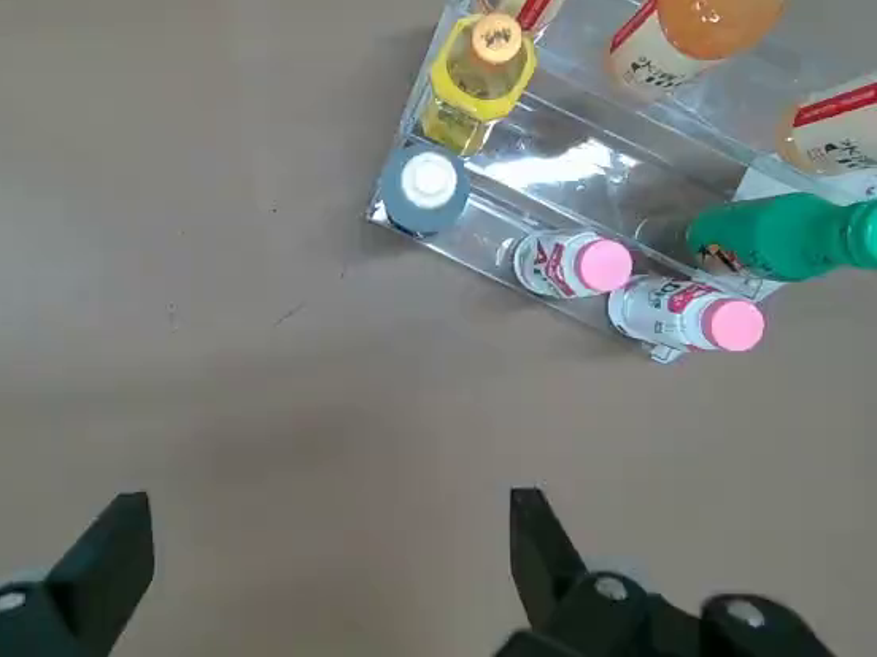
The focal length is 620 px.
Which direction, as seen by the camera, would carry the green bottle @ <793, 237> toward the small yellow bottle @ <483, 69> rather than away from it: right or left?
Left.

If a printer prints this photo starting from its top edge, which of the small yellow bottle @ <483, 69> or the green bottle @ <793, 237> gets printed first?
The small yellow bottle.

If the small yellow bottle @ <483, 69> were slid right in the camera's view with the gripper held still, would the two get closer?
No.

